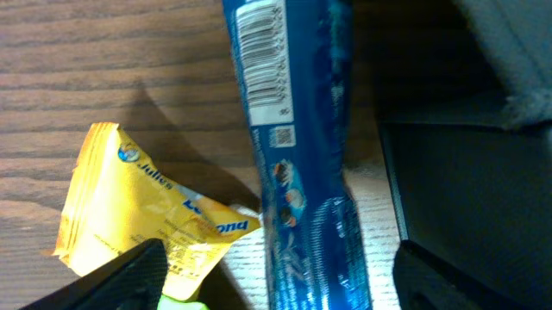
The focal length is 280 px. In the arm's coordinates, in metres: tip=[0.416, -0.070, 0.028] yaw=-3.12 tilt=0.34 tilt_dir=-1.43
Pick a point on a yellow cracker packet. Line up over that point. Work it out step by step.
Yellow cracker packet: at (129, 207)
Where the gripper would land: (275, 254)
Offset right in the image ~ -0.053 m
Offset up in the image ~ 0.014 m
Image right, in the arm's axes = (cos(yaw), sin(yaw)) = (cos(-3.12), sin(-3.12)) = (-1.000, -0.022)
Image up, in the arm's axes = (-sin(yaw), cos(yaw)) = (0.022, -1.000)
Move = offset right * image right + offset up * image up = -0.053 * (-1.000, -0.022) + 0.014 * (0.022, -1.000) = (0.053, -0.013) m
New position = tip + move = (0.416, -0.070) + (0.053, -0.013) = (0.469, -0.083) m
Length of the move = sqrt(0.053**2 + (-0.013)**2) = 0.055 m
Lined up before moving (within 0.02 m)? 0.055 >= 0.02, so no
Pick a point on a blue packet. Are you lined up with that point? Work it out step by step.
Blue packet: at (290, 34)
Where the gripper would land: (275, 254)
Offset right in the image ~ 0.004 m
Offset up in the image ~ 0.069 m
Image right, in the arm's axes = (cos(yaw), sin(yaw)) = (cos(-3.12), sin(-3.12)) = (-1.000, -0.022)
Image up, in the arm's axes = (-sin(yaw), cos(yaw)) = (0.022, -1.000)
Move = offset right * image right + offset up * image up = 0.004 * (-1.000, -0.022) + 0.069 * (0.022, -1.000) = (-0.002, -0.069) m
New position = tip + move = (0.416, -0.070) + (-0.002, -0.069) = (0.414, -0.139) m
Length of the move = sqrt((-0.002)**2 + (-0.069)**2) = 0.069 m
Lined up (within 0.02 m)? 0.069 >= 0.02, so no
